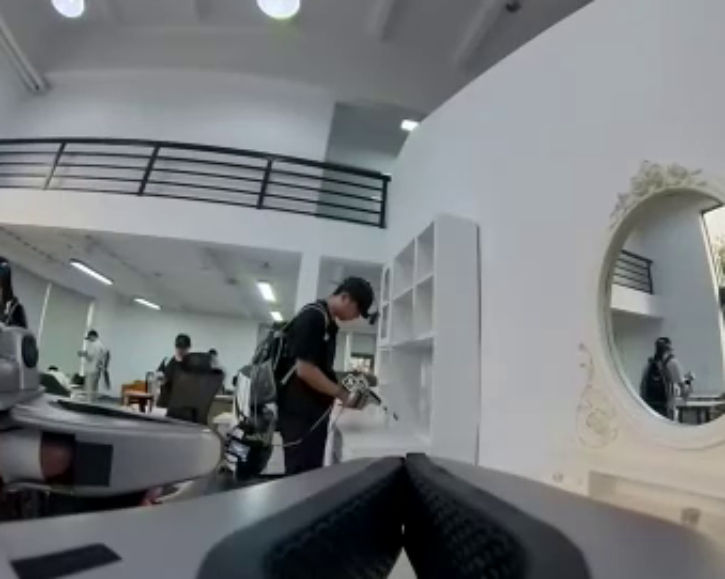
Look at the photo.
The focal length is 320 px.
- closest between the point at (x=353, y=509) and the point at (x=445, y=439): The point at (x=353, y=509)
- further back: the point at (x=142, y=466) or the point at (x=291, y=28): The point at (x=291, y=28)
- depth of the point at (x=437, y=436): 1.32 meters
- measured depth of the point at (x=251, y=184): 3.78 meters
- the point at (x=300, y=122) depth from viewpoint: 4.33 meters
